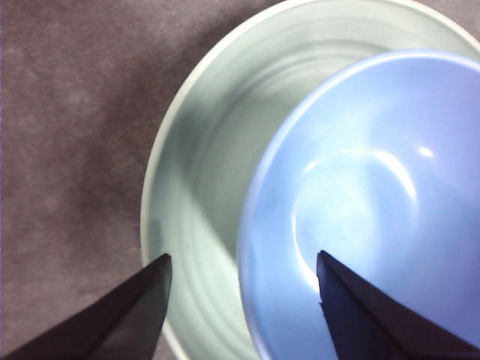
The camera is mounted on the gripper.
Ignoring sideways offset, the plate at 227,110 is ahead of the fingertips along the gripper's axis by 1.8 inches.
Seen from the hand camera, aiming at the plate at 227,110 calls for a shift up.
In this image, the blue bowl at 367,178 sits on the gripper's right.
Lining my fingers up with the plate at 227,110 takes a sideways move of 0.3 inches to the left.
